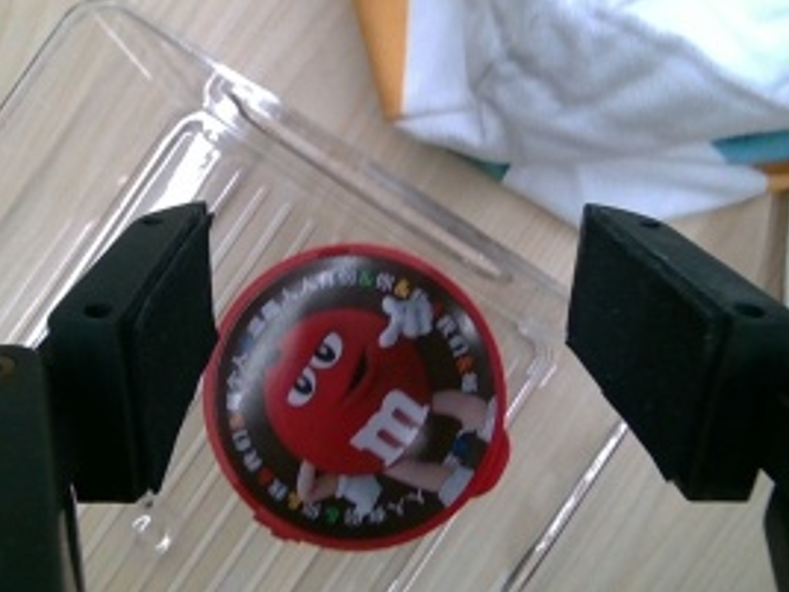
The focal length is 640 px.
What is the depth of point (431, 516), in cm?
13.1
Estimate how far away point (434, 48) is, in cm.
17.3
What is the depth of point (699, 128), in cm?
14.7
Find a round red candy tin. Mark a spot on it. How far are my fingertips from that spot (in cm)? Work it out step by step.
Where the fingertips would meet: at (410, 261), depth ≈ 11.2 cm
Round red candy tin: at (354, 390), depth ≈ 13.3 cm
Forward = object depth − fingertip depth = 13.3 − 11.2 = 2.1 cm
Right of the fingertips ≈ -1.0 cm
Down from the fingertips ≈ 2.7 cm
Straight-line distance = √(forward² + right² + down²) = √(2.1² + (-1.0)² + 2.7²) = 3.6 cm
